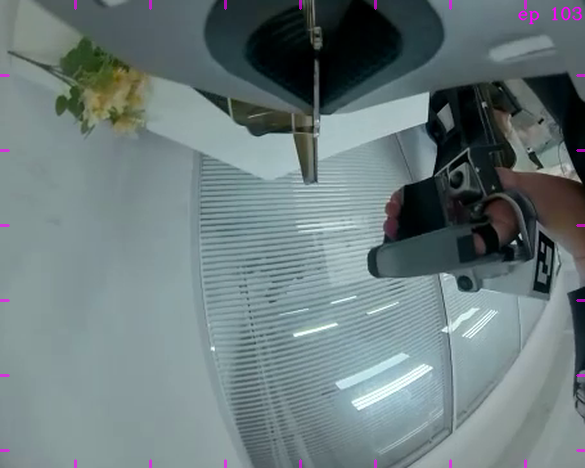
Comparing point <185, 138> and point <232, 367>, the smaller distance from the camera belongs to point <185, 138>.
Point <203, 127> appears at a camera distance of 0.382 metres.
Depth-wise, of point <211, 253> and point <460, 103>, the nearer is point <211, 253>.
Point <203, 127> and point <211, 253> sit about 0.453 metres from each other.
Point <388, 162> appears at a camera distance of 0.989 metres.
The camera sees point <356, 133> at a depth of 0.515 metres.
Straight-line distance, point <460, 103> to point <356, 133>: 1.112 metres.
